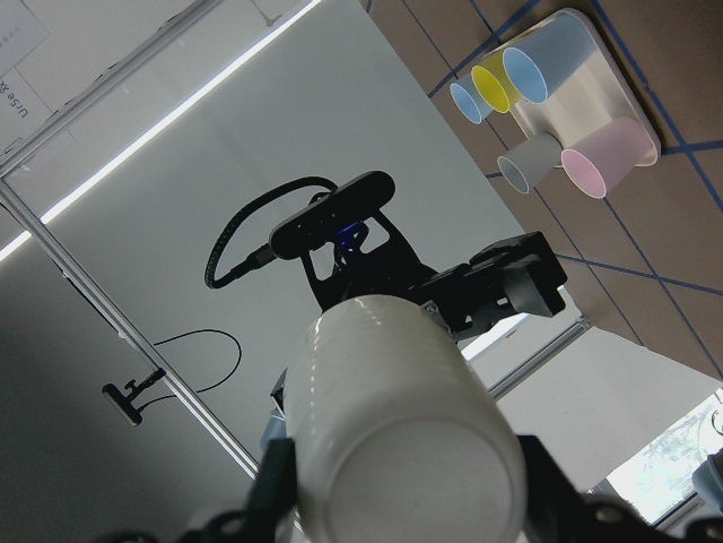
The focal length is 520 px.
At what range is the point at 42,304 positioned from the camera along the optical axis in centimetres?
219.4

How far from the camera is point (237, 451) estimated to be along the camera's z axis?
128.5 cm

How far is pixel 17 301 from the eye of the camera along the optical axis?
2.183 meters

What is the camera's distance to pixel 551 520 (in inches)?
4.71

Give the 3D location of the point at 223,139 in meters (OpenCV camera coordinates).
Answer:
(-0.602, -0.575, 2.261)

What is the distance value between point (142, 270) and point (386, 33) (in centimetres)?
162.4

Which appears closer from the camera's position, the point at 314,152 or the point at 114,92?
the point at 114,92

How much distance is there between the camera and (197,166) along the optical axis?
226.5cm

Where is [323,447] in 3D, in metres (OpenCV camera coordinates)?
(-0.010, 0.044, 0.134)

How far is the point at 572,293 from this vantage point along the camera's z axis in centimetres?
127.6

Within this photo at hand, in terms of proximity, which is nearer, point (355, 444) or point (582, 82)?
point (355, 444)

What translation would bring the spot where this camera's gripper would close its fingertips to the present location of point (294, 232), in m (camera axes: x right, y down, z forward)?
(-0.055, -0.083, 0.169)

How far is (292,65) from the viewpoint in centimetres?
224.6

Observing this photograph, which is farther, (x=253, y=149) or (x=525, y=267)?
(x=253, y=149)

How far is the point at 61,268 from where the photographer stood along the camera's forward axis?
4.017 ft

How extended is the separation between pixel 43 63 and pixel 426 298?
8.349 ft

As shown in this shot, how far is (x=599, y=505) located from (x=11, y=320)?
2.584 meters

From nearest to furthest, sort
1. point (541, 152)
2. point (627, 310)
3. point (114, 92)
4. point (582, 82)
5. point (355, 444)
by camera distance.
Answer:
point (355, 444), point (582, 82), point (541, 152), point (627, 310), point (114, 92)

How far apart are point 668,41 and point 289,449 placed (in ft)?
1.837

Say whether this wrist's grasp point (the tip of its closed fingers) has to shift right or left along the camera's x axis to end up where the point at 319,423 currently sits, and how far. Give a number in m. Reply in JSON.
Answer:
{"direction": "left", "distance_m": 0.024}

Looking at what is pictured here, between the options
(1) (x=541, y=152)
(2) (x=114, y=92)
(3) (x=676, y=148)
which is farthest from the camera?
(2) (x=114, y=92)

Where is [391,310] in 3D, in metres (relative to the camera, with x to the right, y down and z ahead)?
(0.010, 0.013, 0.190)

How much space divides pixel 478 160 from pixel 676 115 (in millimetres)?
655

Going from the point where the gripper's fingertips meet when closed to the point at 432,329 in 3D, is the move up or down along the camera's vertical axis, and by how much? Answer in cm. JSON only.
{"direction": "up", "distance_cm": 3.8}

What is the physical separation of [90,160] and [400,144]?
132.6 centimetres

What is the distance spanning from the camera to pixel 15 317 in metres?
2.192

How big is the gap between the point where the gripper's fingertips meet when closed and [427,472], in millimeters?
30
